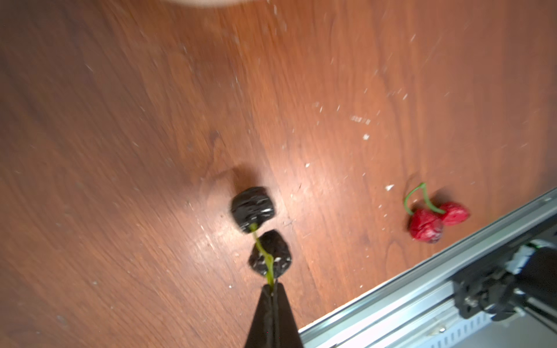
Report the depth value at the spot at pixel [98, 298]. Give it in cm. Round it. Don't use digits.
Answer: Sixteen centimetres.
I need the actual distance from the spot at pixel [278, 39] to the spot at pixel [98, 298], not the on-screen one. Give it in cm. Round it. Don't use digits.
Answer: Twenty-three centimetres.
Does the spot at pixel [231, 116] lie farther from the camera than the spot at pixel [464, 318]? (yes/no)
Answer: No.
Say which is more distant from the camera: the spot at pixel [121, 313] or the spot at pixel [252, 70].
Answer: The spot at pixel [121, 313].
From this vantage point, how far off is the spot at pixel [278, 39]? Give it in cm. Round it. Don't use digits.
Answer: Fourteen centimetres.
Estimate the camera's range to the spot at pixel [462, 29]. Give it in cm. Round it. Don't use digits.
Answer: Seventeen centimetres.
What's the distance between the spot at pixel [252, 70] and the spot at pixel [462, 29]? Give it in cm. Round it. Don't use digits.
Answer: Nineteen centimetres.
